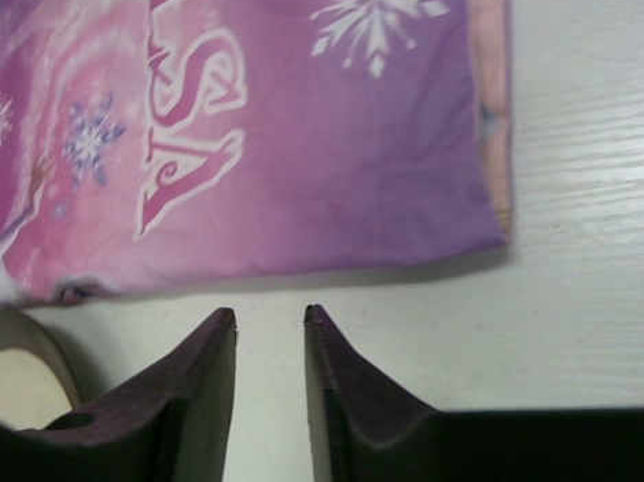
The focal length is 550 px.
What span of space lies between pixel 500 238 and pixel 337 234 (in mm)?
69

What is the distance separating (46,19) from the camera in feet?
1.314

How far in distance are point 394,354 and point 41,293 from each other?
0.797ft

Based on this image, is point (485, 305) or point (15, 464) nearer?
point (15, 464)

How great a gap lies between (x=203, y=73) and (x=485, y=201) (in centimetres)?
18.4

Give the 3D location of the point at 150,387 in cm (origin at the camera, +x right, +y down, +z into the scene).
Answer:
(-2.8, 2.4, 8.8)

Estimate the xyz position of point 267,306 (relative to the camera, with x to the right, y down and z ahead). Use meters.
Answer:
(-0.027, 0.032, 0.265)

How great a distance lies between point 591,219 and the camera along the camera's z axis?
19.7 centimetres

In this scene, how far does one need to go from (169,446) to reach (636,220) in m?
0.177

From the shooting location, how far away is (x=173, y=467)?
7.3 centimetres

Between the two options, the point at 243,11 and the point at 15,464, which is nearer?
the point at 15,464

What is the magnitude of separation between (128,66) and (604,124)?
0.275 metres

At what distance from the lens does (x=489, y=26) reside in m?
0.222

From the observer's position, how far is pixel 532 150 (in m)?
0.211

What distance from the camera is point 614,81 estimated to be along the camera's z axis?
0.200 meters

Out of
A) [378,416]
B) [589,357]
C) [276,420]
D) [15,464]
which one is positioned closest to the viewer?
[15,464]

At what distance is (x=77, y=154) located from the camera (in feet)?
1.168

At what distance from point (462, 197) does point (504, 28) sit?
0.244 feet

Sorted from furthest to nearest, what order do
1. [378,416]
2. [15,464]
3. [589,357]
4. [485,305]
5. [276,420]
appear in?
[276,420] → [485,305] → [589,357] → [378,416] → [15,464]

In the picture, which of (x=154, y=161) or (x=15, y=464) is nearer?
(x=15, y=464)

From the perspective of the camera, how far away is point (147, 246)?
11.72 inches

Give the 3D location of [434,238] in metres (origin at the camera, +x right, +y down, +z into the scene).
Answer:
(0.042, -0.001, 0.208)

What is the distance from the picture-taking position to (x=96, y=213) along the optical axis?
331 millimetres
